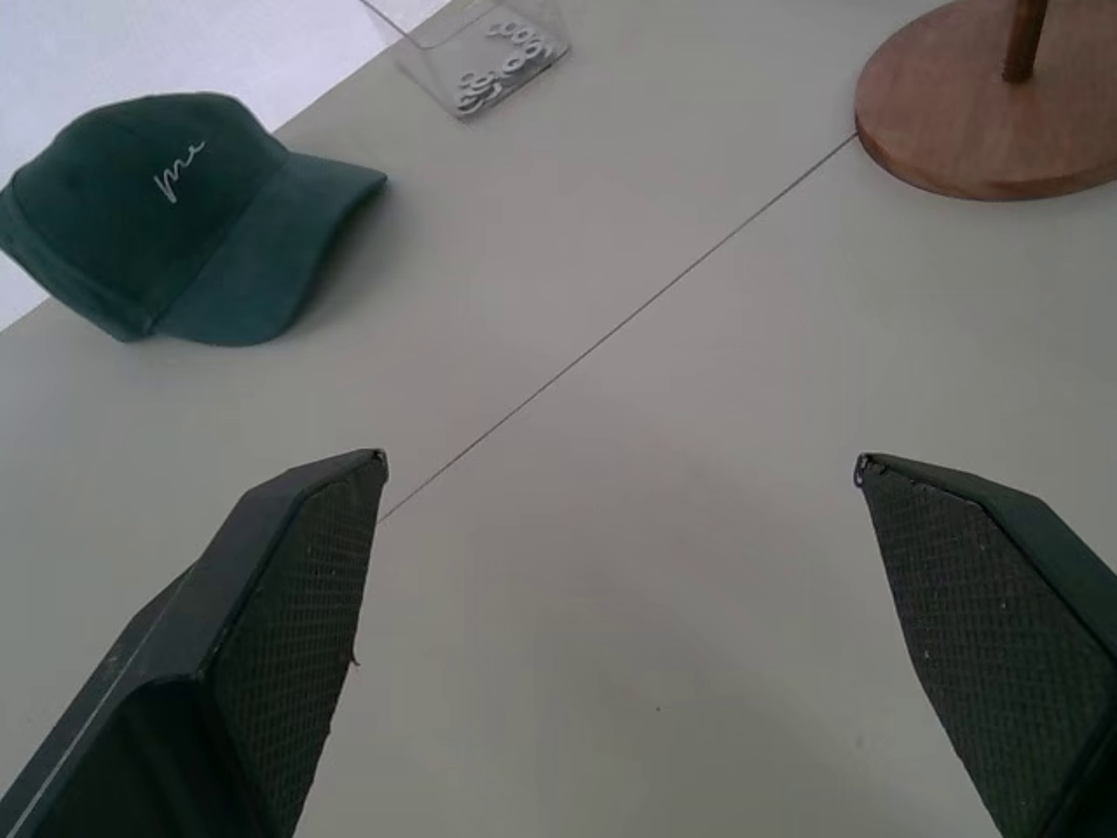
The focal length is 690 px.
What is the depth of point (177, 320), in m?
0.447
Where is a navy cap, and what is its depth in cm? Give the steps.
Location: (175, 219)
Edges: (59, 133), (311, 296)
Apparent size = √((311 - 59)² + (296 - 133)²) = 300 px
Actual size ≈ 19.0 cm
Distance from the camera = focal length × actual size / apparent size = 690 × 19.0 / 300 = 43.7 cm
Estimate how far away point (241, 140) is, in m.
0.464
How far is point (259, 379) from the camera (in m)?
0.397
